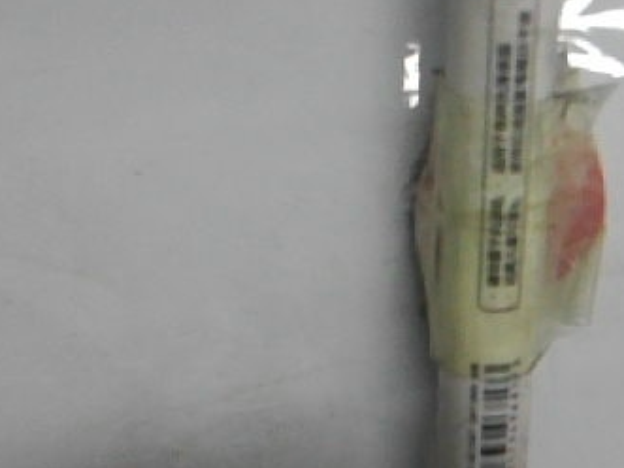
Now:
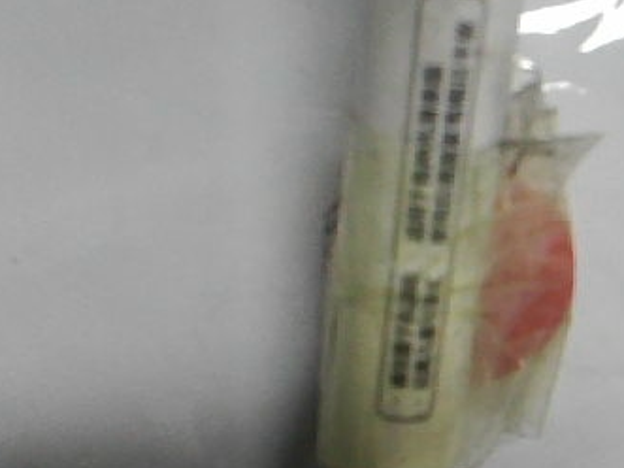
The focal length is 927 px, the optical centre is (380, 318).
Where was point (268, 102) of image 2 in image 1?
[349, 73]
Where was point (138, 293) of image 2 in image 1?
[252, 220]
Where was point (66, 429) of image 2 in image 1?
[197, 326]
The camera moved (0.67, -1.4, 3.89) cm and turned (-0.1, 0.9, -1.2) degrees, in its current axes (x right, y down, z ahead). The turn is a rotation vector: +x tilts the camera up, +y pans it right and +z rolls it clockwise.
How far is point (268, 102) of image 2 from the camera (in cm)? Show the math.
In image 1: (349, 73)
Lens distortion: small
Without the rotation = (349, 73) rotated by (0.1, -0.9, 1.2) degrees = (340, 70)
Parallax in x = 340 - 268 = 72 px
Pixels from centre = 340 - 380 = -40 px
Depth = (focal length * move right - pixels from centre * move ahead) / parallax = (927 * 0.67 - (-40) * 3.89) / 72 = (621.09 - (-155.6)) / 72 = 776.69 / 72 = 10.8 cm
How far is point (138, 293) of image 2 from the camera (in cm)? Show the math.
In image 1: (252, 220)
Lens distortion: small
Without the rotation = (252, 220) rotated by (0.1, -0.9, 1.2) degrees = (239, 215)
Parallax in x = 239 - 138 = 101 px
Pixels from centre = 239 - 380 = -141 px
Depth = (focal length * move right - pixels from centre * move ahead) / parallax = (927 * 0.67 - (-141) * 3.89) / 101 = (621.09 - (-548.49)) / 101 = 1169.58 / 101 = 11.6 cm
